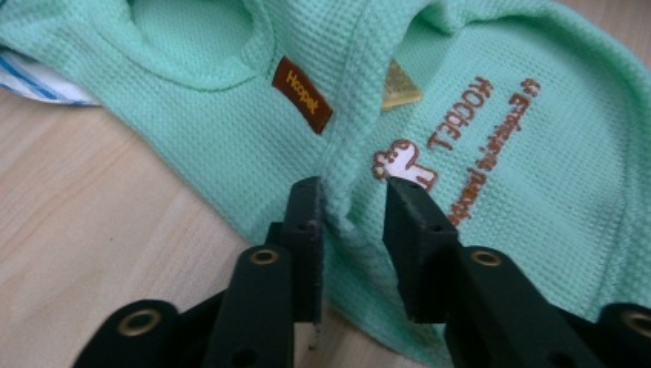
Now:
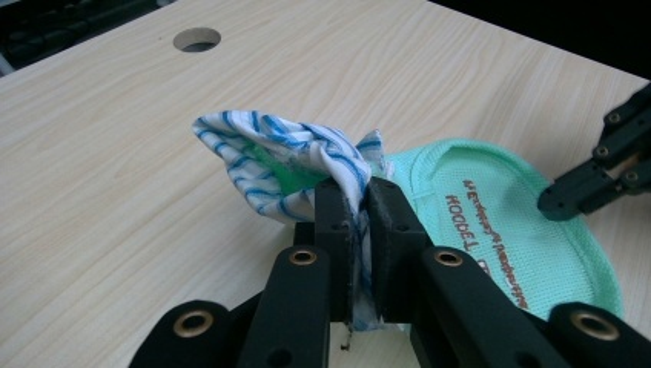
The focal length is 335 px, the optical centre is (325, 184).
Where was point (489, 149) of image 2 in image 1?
out of view
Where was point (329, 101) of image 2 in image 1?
out of view
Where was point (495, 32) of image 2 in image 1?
out of view
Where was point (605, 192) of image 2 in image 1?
moved
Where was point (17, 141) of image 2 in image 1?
out of view
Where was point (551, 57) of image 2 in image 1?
out of view
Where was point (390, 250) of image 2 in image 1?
on the gripper
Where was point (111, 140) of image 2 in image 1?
out of view
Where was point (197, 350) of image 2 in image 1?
on the gripper
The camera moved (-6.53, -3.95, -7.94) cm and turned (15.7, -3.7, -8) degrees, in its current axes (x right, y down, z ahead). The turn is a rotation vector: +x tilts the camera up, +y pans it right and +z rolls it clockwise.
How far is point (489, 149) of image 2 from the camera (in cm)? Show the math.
In image 1: out of view, so can't triangulate
Estimated depth ≈ 26.6 cm
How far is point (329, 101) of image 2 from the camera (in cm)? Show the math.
In image 1: out of view, so can't triangulate
Estimated depth ≈ 30.4 cm
